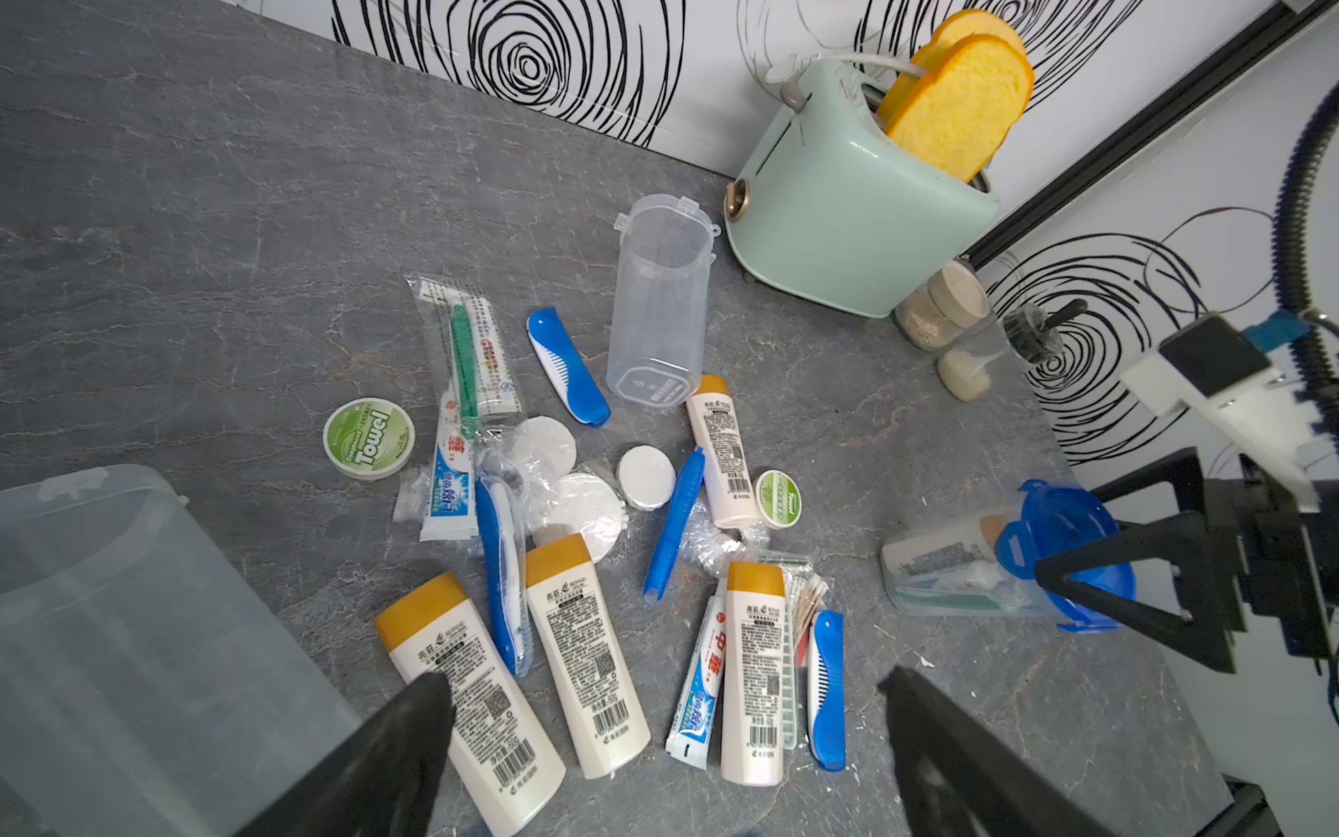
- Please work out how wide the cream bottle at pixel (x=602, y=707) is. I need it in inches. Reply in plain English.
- That'd be about 1.5 inches.
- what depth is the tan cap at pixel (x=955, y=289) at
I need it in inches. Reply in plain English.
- Roughly 21.5 inches.
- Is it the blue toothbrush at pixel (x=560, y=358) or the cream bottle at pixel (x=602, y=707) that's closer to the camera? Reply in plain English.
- Closer: the cream bottle
